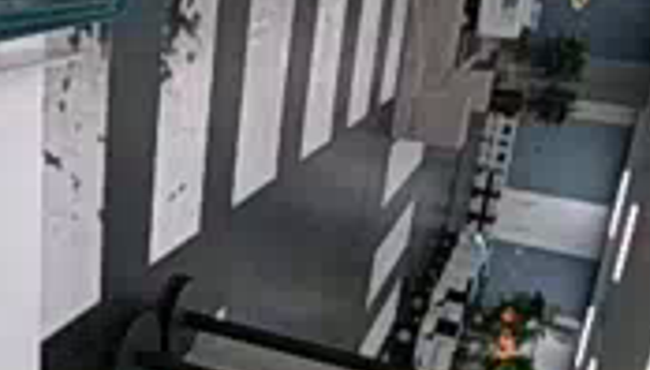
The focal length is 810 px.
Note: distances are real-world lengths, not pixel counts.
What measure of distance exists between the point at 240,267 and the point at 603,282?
1162.2cm

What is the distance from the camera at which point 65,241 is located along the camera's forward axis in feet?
6.921

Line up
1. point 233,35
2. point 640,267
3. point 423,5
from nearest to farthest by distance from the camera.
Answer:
point 233,35 < point 423,5 < point 640,267

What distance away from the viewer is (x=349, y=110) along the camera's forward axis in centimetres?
500.9

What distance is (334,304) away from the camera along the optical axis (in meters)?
5.887

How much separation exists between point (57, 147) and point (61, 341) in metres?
0.576

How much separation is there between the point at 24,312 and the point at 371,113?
5.186 metres

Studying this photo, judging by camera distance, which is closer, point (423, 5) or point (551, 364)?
point (423, 5)

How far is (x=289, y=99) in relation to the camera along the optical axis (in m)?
3.796

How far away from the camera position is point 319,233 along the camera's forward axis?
500.2cm

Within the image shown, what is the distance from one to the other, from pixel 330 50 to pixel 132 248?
2.141m

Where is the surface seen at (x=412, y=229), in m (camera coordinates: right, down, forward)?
(0.938, 0.510, 9.369)

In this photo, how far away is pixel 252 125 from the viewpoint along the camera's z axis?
3379mm

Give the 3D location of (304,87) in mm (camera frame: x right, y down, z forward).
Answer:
(-115, -475, 4036)

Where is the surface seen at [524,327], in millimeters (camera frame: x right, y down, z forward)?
(2554, 1875, 11132)

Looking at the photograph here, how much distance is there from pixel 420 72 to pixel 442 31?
2.188 feet

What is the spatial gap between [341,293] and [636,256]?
6520mm

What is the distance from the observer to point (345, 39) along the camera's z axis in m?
4.592

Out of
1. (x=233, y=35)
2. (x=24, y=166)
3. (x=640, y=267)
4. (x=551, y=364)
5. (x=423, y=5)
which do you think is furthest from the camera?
(x=551, y=364)

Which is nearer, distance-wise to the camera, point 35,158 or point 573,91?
point 35,158

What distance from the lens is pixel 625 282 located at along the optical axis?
38.566 ft

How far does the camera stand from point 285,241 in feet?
14.023
